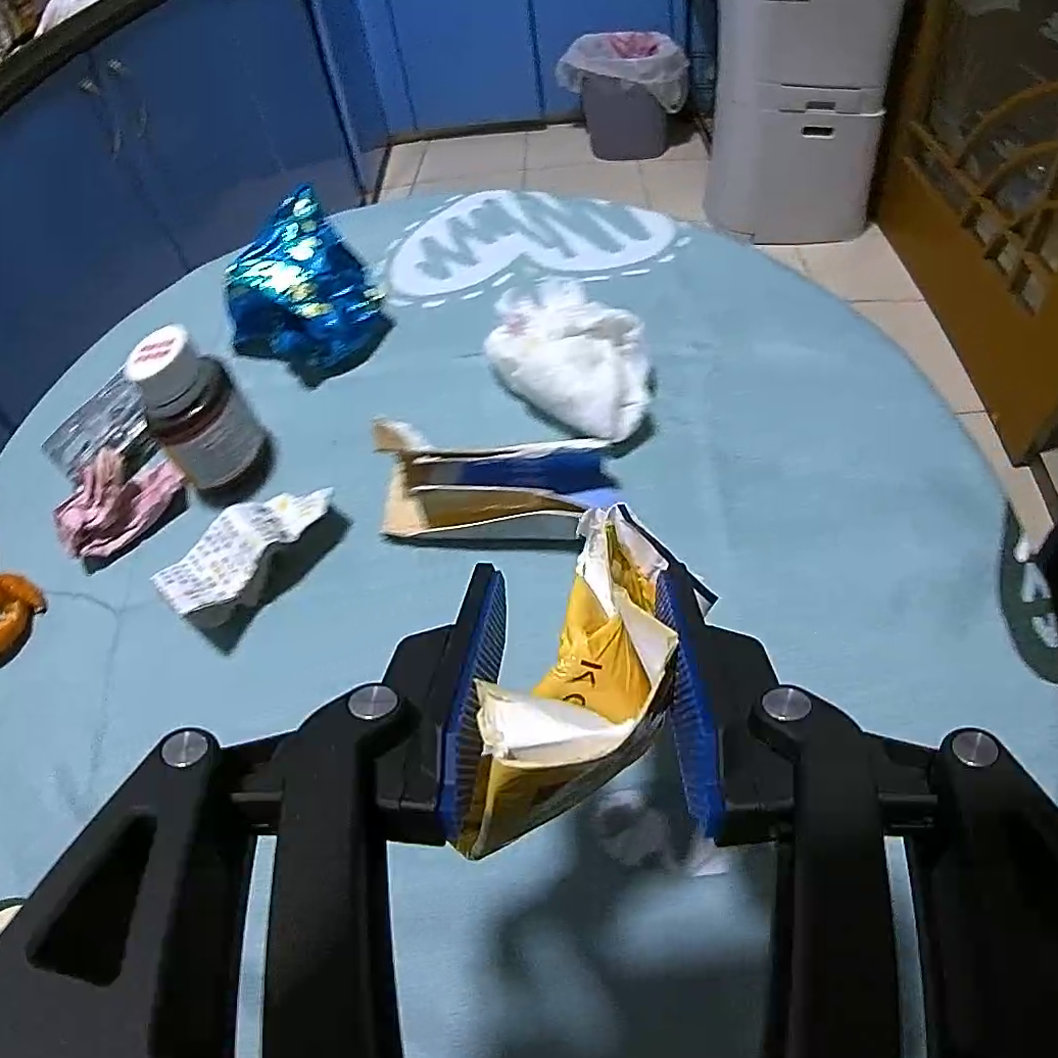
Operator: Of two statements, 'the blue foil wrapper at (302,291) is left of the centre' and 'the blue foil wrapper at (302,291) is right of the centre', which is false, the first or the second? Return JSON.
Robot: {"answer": "the second"}
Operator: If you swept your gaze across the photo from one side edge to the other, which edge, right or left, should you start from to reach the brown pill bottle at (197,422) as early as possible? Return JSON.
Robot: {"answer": "left"}
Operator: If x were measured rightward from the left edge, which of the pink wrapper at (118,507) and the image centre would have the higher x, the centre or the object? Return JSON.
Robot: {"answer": "the centre"}
